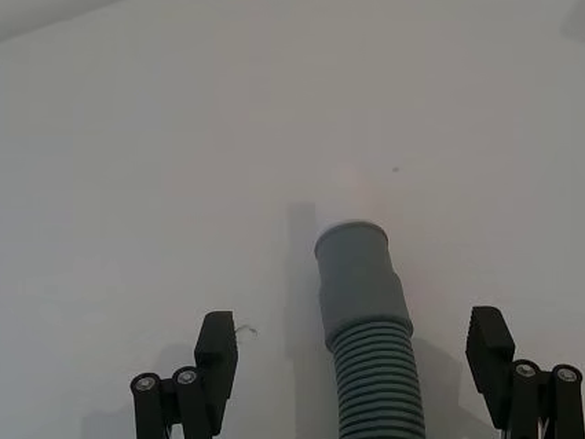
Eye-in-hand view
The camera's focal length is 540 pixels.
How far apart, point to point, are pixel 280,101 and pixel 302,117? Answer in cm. 1.9 cm
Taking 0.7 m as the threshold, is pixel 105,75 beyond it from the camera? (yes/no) No
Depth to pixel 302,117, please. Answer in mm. 246 mm
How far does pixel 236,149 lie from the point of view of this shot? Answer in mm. 244 mm
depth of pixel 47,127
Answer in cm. 27.3 cm
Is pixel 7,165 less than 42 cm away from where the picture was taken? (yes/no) Yes
